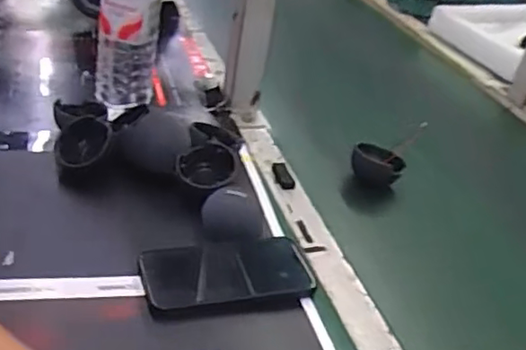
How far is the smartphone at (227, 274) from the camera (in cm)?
54.5
